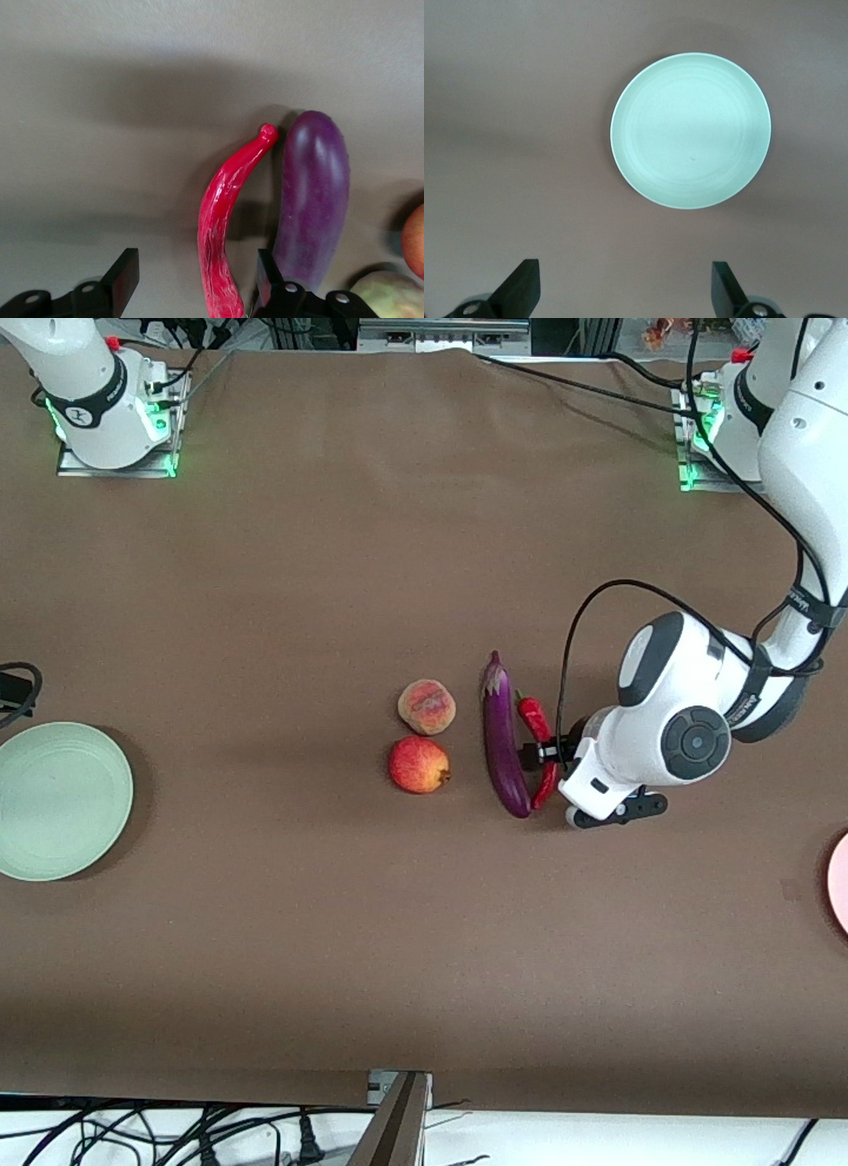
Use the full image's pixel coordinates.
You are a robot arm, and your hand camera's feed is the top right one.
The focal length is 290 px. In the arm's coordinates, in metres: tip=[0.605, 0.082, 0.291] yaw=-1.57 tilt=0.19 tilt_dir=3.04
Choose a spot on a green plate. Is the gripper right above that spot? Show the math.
Green plate: pixel (691, 129)
Spot straight below the gripper: (641, 144)
Offset right in the image ≈ 0.072 m
Offset up in the image ≈ 0.021 m
Image right, in the arm's axes = (cos(yaw), sin(yaw)) = (cos(-1.57), sin(-1.57)) = (0.001, -1.000)
Image up, in the arm's axes = (-sin(yaw), cos(yaw)) = (1.000, 0.001)
Move = offset right × image right + offset up × image up = 0.072 × (0.001, -1.000) + 0.021 × (1.000, 0.001) = (0.021, -0.072) m
Target = tip + move = (0.605, 0.082) + (0.021, -0.072) = (0.626, 0.010) m
Distance to move = √(0.021² + (-0.072)²) = 0.075 m
Lined up (within 0.02 m)? 0.075 ≥ 0.02, so no
